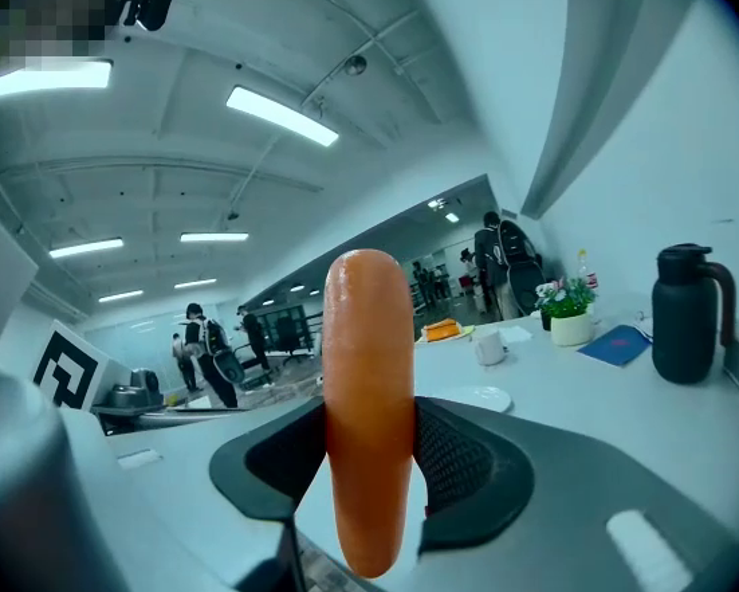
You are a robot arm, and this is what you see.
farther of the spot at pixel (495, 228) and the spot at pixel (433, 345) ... The spot at pixel (495, 228)
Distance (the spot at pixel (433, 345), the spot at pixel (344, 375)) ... 0.82 m
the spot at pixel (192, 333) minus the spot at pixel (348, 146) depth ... -1.04 m
